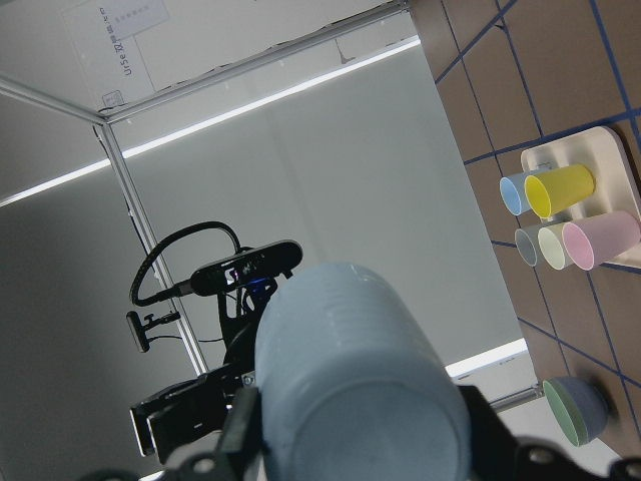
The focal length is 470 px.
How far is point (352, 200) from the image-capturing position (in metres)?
2.643

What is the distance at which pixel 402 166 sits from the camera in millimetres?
2628

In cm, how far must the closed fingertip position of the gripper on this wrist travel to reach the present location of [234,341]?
16.9

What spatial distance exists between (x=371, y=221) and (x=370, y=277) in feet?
8.125

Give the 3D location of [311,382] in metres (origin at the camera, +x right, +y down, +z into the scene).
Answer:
(-0.003, 0.038, 0.126)

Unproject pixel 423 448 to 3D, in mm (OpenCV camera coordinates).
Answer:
(28, 57, 128)

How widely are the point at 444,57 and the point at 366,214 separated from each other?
1.509 m

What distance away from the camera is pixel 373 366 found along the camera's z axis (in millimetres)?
126

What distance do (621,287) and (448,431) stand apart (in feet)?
2.656

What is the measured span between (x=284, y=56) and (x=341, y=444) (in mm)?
1367

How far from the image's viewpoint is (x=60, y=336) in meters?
2.548

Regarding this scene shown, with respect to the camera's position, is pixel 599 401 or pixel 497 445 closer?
pixel 497 445

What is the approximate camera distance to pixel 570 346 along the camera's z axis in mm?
1078

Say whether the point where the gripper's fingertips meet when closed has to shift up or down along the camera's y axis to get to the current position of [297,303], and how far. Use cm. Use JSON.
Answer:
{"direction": "up", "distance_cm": 3.4}

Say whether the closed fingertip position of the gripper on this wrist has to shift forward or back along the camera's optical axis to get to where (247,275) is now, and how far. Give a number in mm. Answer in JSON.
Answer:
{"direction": "forward", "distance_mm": 186}

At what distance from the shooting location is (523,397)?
5.028 ft

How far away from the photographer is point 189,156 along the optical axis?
8.615ft

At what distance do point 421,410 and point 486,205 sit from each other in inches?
48.61

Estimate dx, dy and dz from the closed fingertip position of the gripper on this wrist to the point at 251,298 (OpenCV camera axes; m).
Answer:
(-0.063, -0.016, 0.179)

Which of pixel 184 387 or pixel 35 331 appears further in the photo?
pixel 35 331

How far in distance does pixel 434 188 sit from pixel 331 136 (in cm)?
65.2

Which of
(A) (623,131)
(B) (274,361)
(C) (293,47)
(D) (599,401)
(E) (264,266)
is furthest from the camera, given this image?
(C) (293,47)

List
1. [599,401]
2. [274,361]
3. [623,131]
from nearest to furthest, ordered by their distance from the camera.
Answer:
[274,361]
[623,131]
[599,401]

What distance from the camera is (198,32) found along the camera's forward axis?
8.435 feet

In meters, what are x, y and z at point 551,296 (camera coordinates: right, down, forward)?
(0.528, 0.128, 1.075)

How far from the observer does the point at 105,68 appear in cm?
257.6

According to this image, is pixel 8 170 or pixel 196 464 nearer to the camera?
pixel 196 464
